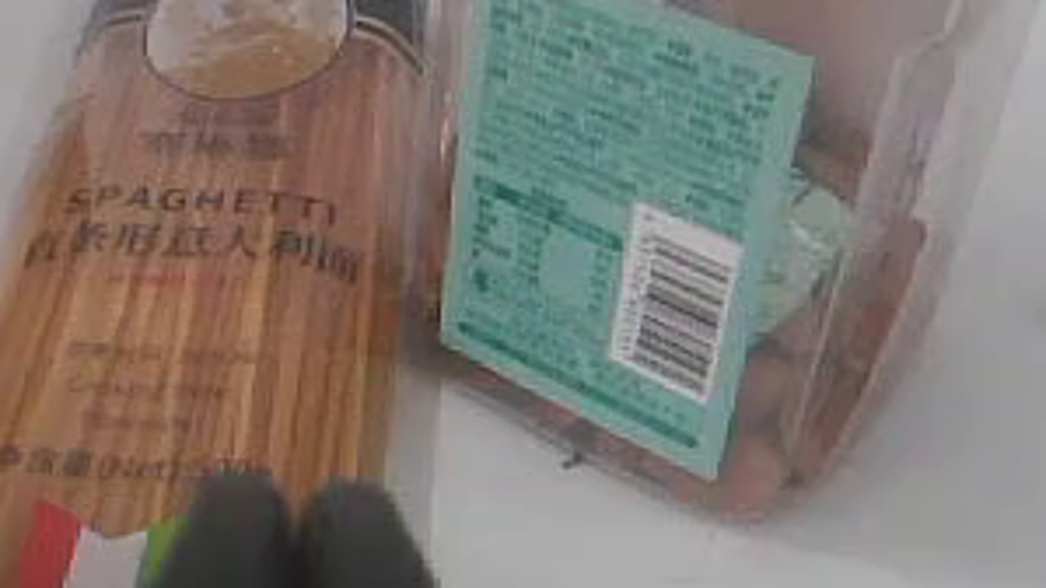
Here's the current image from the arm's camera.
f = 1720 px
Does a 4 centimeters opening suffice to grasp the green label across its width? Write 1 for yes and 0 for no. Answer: 0
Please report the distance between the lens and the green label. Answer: 30.9 centimeters
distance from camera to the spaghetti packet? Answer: 34.7 centimeters
